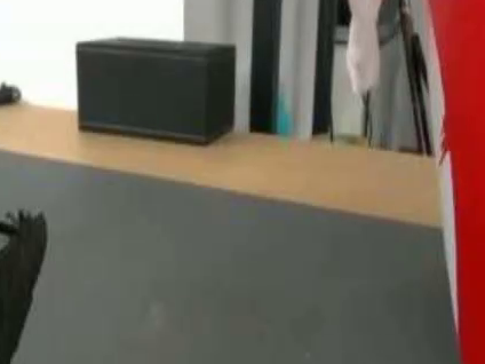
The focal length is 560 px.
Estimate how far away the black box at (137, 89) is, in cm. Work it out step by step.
Real span ≈ 22.4 cm
Opposite edges: (77, 86), (233, 95)
Apparent span = √((233 - 77)² + (95 - 86)²) = 156 px
Depth = focal length · real span / apparent span = 560 · 22.4 / 156 = 80.4 cm
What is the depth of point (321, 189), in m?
0.618
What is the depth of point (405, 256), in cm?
46.5
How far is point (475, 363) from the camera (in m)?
0.228
